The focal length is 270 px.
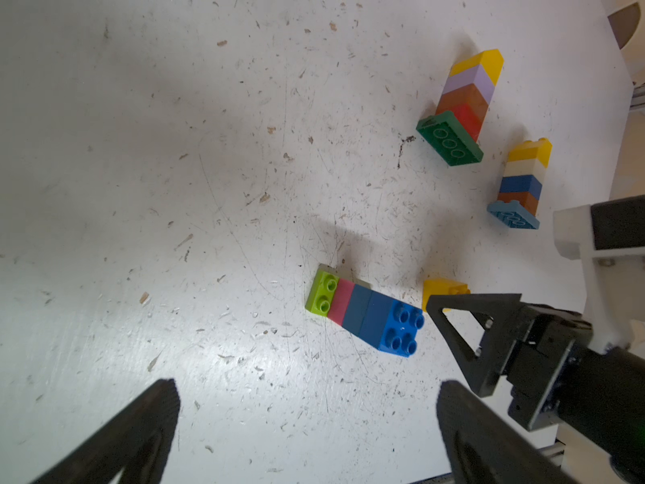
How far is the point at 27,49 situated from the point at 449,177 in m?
0.324

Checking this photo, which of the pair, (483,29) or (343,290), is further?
(483,29)

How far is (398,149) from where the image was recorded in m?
0.251

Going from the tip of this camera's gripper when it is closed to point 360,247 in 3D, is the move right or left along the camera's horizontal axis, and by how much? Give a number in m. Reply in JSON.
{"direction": "right", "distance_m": 0.038}

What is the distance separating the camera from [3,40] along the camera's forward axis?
0.113 m

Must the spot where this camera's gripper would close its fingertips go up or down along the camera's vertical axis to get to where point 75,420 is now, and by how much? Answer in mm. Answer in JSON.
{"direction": "down", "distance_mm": 41}

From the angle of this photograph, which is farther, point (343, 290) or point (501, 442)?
point (343, 290)

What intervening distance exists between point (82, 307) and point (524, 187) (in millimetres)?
421

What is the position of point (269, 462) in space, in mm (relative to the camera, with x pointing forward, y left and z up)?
(209, 42, -162)

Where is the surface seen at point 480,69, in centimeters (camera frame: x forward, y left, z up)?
(25.6, -14.4, 14.8)

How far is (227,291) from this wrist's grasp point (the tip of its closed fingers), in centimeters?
10.4

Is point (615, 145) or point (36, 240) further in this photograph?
point (615, 145)

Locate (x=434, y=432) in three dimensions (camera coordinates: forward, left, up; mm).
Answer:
(328, -132, -212)

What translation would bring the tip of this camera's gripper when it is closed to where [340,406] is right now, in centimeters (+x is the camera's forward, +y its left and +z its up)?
(14.9, -2.1, -8.8)

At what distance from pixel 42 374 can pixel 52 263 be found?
54 mm

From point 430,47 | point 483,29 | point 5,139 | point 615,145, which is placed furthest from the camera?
point 615,145

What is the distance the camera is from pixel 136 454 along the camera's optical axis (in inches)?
2.82

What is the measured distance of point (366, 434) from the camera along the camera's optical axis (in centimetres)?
26.6

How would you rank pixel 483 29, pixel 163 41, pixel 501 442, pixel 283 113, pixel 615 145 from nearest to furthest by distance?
pixel 501 442
pixel 163 41
pixel 283 113
pixel 483 29
pixel 615 145

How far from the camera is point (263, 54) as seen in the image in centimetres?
17.6

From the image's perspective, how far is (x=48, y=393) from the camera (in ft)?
0.435

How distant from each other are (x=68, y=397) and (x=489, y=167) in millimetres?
421

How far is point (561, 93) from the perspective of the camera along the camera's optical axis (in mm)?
420

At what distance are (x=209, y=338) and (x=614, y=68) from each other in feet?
2.615

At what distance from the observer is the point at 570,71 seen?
42.9cm

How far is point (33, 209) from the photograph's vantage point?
0.405ft

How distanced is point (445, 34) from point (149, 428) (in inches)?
13.92
